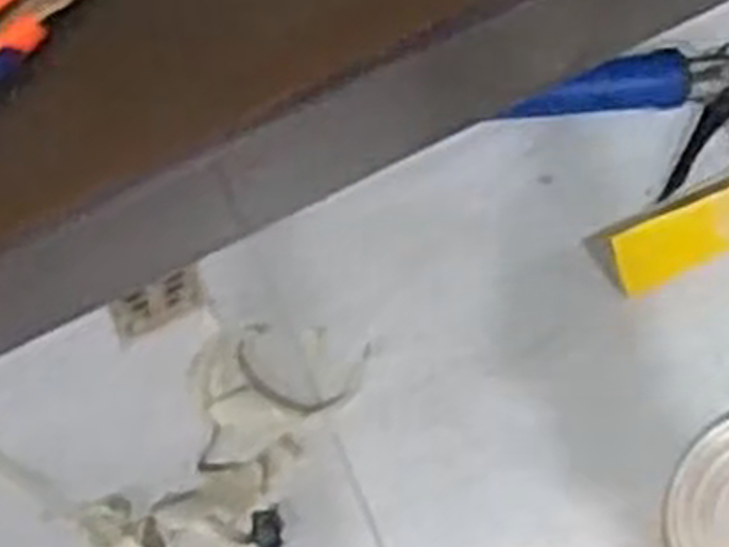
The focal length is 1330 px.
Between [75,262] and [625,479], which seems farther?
[625,479]

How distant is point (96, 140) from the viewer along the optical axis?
61.6cm

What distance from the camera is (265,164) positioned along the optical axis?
0.70 m

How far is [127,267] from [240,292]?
63.2 cm

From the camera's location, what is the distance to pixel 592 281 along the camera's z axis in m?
1.28

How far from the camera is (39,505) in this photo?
56.55 inches

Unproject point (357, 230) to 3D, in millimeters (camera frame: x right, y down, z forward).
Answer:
(-6, -44, 1338)

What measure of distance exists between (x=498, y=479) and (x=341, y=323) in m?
0.22

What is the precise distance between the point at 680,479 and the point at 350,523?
12.93 inches

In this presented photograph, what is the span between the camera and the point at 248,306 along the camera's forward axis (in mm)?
1370

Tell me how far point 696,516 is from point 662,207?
29.7cm

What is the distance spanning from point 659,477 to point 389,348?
0.965 ft

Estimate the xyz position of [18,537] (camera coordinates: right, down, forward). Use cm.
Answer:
(-35.5, 27.3, 143.8)

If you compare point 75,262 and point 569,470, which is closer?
point 75,262

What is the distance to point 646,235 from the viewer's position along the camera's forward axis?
1.25 meters

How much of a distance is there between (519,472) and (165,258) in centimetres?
65.1

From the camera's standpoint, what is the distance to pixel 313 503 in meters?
1.34

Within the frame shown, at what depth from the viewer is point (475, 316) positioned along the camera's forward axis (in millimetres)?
1315

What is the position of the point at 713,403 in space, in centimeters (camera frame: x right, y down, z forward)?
(33.2, 12.4, 123.7)

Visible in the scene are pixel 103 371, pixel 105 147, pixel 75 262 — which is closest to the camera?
pixel 105 147

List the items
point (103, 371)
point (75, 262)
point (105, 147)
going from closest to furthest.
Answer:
point (105, 147), point (75, 262), point (103, 371)

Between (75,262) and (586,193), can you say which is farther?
(586,193)

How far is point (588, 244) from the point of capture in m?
1.28
